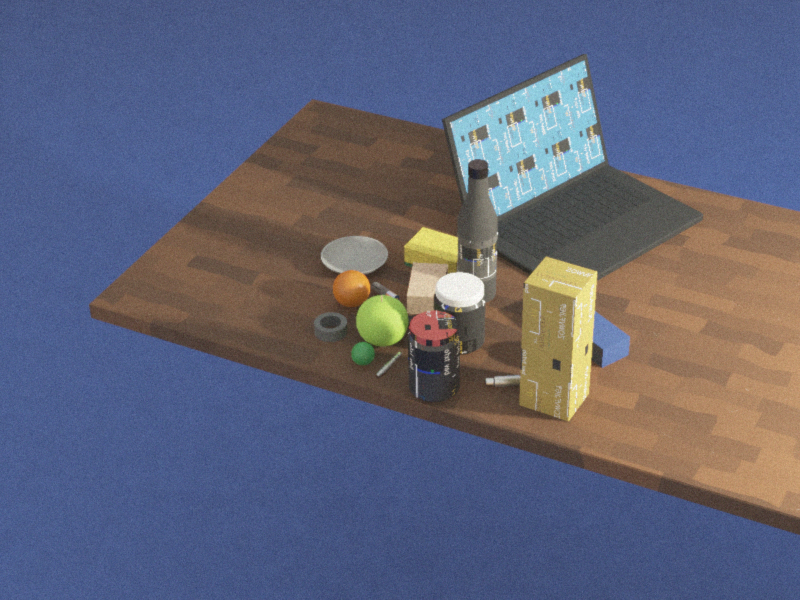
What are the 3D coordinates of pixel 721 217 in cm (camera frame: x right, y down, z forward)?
(52.9, -13.6, 261.2)

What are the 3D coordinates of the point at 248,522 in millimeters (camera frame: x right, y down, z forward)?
(-310, 455, 3244)

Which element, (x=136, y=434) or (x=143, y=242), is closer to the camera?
(x=136, y=434)

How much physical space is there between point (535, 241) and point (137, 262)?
25.10 inches

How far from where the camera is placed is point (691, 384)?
7.429 feet

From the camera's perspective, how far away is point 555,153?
104.28 inches

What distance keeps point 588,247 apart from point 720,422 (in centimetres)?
44.0

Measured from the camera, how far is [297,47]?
4946mm

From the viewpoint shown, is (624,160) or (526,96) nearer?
(526,96)

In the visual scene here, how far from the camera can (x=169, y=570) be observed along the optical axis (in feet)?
10.297

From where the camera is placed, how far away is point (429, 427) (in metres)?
3.474

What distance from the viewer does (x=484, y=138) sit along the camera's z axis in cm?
254.7

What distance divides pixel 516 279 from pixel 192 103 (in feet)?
7.841

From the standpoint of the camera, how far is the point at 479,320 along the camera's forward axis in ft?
7.545

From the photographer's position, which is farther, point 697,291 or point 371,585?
point 371,585

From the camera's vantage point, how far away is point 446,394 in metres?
2.231

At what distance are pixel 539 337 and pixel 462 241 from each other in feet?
0.930

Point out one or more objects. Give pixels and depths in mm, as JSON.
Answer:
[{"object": "laptop", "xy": [559, 176], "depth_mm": 2662}, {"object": "box", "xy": [423, 286], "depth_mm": 2409}]
